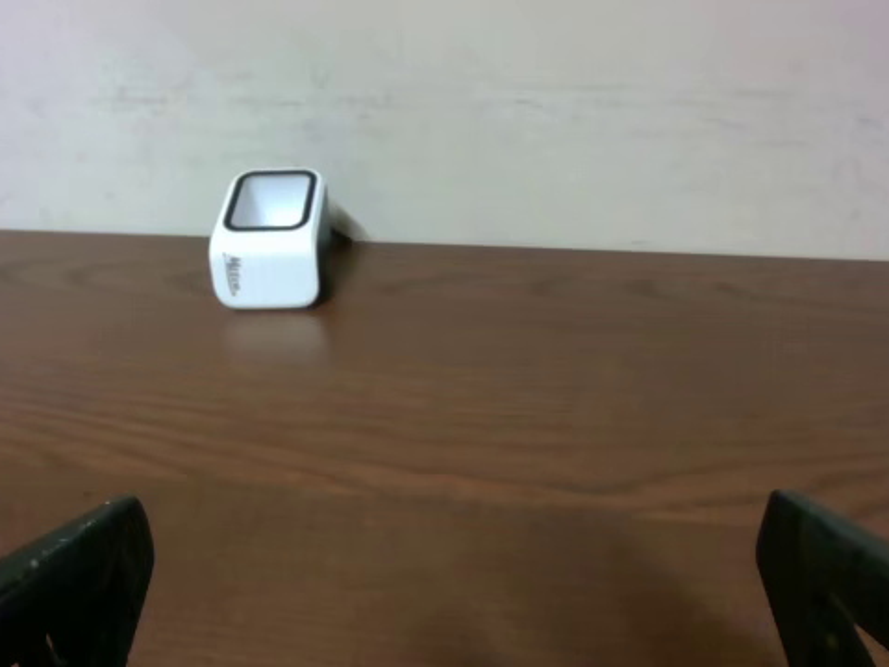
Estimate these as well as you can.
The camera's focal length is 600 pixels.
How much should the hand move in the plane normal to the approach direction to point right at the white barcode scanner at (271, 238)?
Left 14.4 centimeters, down 6.0 centimeters
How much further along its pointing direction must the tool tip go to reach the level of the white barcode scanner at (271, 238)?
39.3 centimeters
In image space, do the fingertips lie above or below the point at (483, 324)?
Below
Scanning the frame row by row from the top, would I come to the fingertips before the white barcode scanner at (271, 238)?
No
